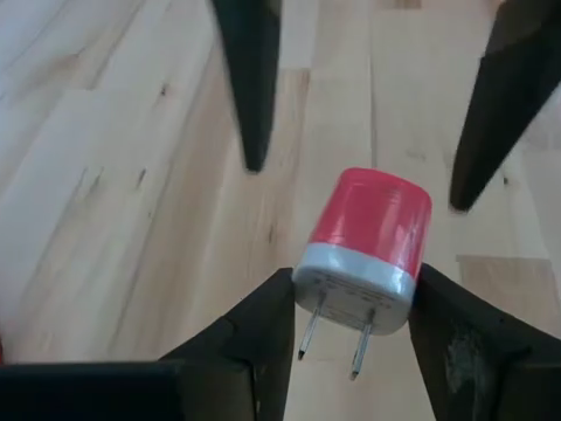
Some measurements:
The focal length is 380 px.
Where along the depth axis is the pink phone-charger block @ (x=369, y=228), counting from the camera?
about 89 mm

How far into the scene is pixel (x=191, y=316), counting from the camera?
about 185 mm

Please determine whether pixel (x=61, y=64) is closer to the camera than pixel (x=497, y=57). (yes/no)
no

Pixel (x=101, y=89): how much farther than pixel (x=108, y=309)?
about 94 mm

How much distance separates the camera from pixel (x=309, y=62)?
about 280 mm

